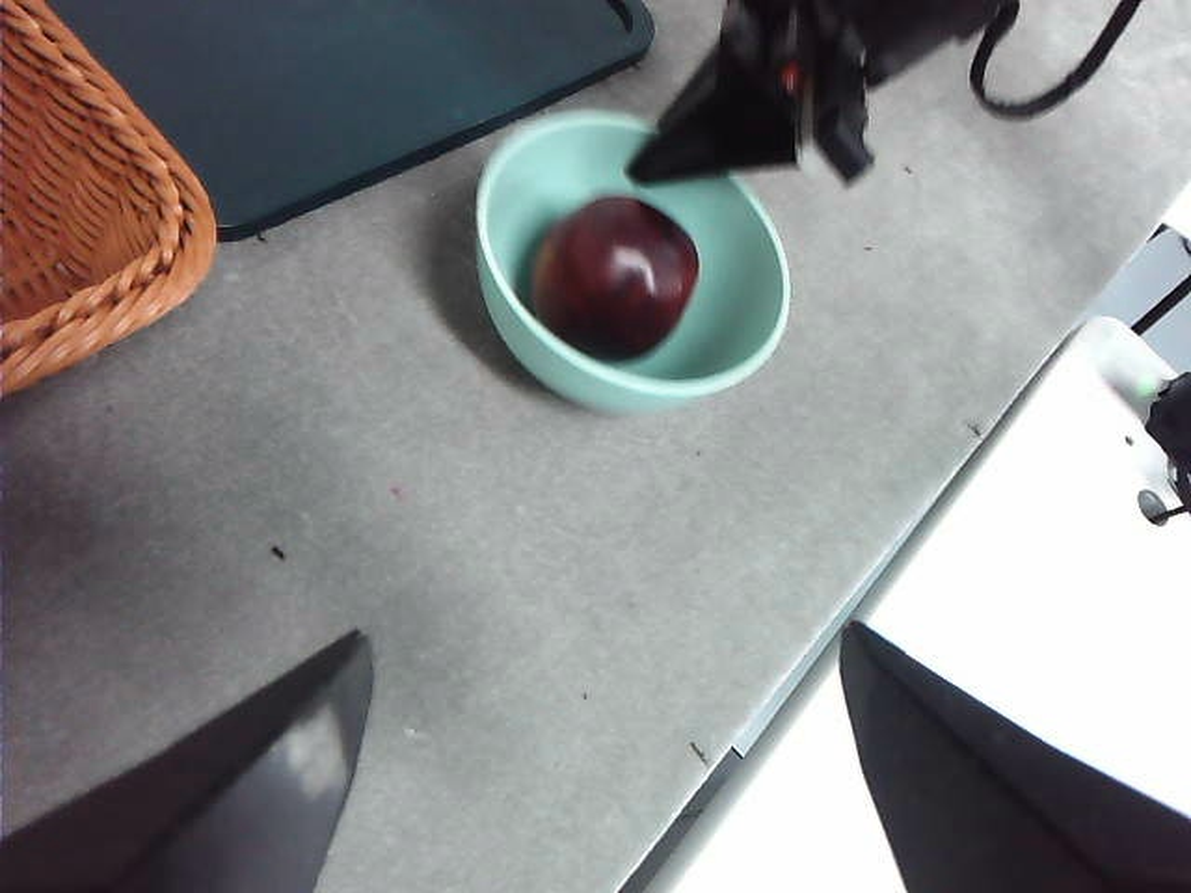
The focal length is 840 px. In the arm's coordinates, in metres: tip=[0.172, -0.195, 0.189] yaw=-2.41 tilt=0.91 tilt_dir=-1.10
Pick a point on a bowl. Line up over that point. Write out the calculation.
Bowl: at (736, 356)
Spot straight below the gripper: (443, 795)
Offset right in the picture: about 0.089 m
Offset up in the picture: about 0.154 m
Picture right, in the arm's axes = (cos(yaw), sin(yaw)) = (cos(-2.41), sin(-2.41)) = (-0.744, -0.668)
Picture up, in the arm's axes = (-sin(yaw), cos(yaw)) = (0.668, -0.744)
Move = offset right * picture right + offset up * picture up = 0.089 * (-0.744, -0.668) + 0.154 * (0.668, -0.744) = (0.037, -0.174) m
Target = tip + move = (0.172, -0.195) + (0.037, -0.174) = (0.209, -0.369) m
Distance to move = sqrt(0.037^2 + (-0.174)^2) = 0.178 m
Already lined up (within 0.02 m)? 0.178 >= 0.02, so no
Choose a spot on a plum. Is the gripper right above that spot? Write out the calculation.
Plum: at (618, 278)
Spot straight below the gripper: (443, 795)
Offset right in the picture: about 0.040 m
Offset up in the picture: about 0.171 m
Picture right, in the arm's axes = (cos(yaw), sin(yaw)) = (cos(-2.41), sin(-2.41)) = (-0.744, -0.668)
Picture up, in the arm's axes = (-sin(yaw), cos(yaw)) = (0.668, -0.744)
Move = offset right * picture right + offset up * picture up = 0.040 * (-0.744, -0.668) + 0.171 * (0.668, -0.744) = (0.084, -0.154) m
Target = tip + move = (0.172, -0.195) + (0.084, -0.154) = (0.256, -0.349) m
Distance to move = sqrt(0.084^2 + (-0.154)^2) = 0.175 m
Lined up (within 0.02 m)? 0.175 >= 0.02, so no
